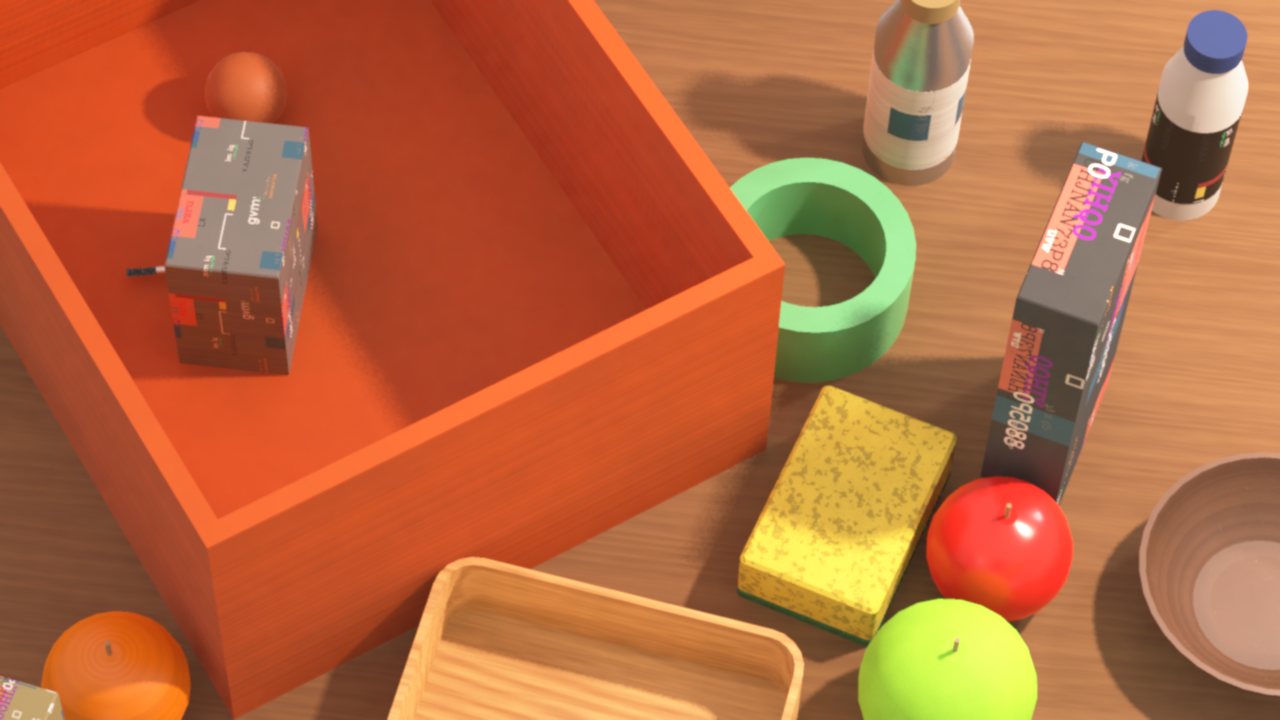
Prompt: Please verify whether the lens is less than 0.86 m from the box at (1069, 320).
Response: no

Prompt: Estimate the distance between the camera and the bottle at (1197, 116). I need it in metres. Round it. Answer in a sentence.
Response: The distance from the camera to the bottle at (1197, 116) is 1.9 m.

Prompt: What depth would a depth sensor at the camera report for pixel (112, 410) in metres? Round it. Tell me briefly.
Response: Judging by eye, pixel (112, 410) is 1.7 m from the camera.

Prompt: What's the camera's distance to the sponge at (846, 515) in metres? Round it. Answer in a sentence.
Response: Measured from the camera, the sponge at (846, 515) is 1.8 m away.

